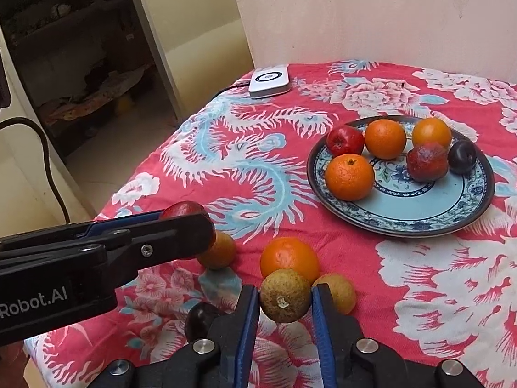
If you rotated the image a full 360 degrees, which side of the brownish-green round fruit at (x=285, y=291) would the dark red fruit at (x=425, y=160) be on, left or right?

right

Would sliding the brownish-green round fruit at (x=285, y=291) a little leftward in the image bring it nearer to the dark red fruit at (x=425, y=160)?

no

